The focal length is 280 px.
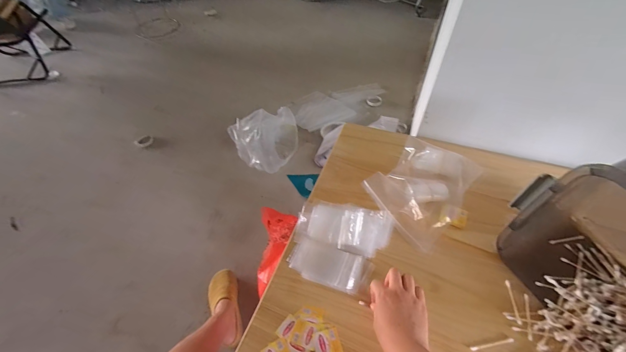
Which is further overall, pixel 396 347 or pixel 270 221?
pixel 270 221

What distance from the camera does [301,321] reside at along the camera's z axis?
49.4cm

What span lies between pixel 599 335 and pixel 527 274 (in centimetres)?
11.4

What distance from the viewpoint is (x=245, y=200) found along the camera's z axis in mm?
1272

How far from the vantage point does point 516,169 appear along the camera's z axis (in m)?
0.705

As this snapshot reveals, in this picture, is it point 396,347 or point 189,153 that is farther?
point 189,153

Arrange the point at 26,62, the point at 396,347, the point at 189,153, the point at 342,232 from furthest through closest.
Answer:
1. the point at 26,62
2. the point at 189,153
3. the point at 342,232
4. the point at 396,347

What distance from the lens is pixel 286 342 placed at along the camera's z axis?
0.476 m

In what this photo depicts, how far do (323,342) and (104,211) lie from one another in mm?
1209

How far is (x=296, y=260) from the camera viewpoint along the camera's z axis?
0.562 metres

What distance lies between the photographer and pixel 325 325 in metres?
0.487

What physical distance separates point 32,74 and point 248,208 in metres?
1.774

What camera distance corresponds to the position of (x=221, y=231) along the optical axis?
1.223 m

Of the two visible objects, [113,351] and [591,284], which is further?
[113,351]

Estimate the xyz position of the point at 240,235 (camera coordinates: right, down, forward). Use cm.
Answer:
(-30.5, 25.0, 119.5)

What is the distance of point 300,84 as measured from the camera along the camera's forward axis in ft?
8.390

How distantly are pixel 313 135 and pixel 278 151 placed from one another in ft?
0.815

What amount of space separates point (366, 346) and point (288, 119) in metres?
1.111

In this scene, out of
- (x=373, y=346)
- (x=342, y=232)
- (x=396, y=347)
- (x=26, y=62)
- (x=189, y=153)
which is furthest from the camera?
(x=26, y=62)

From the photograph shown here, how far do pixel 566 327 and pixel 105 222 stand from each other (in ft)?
4.947

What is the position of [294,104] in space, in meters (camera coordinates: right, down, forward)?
(-0.110, -0.413, 1.637)

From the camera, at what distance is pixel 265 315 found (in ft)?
1.655

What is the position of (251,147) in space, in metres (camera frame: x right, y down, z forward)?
(-0.283, -0.133, 1.298)
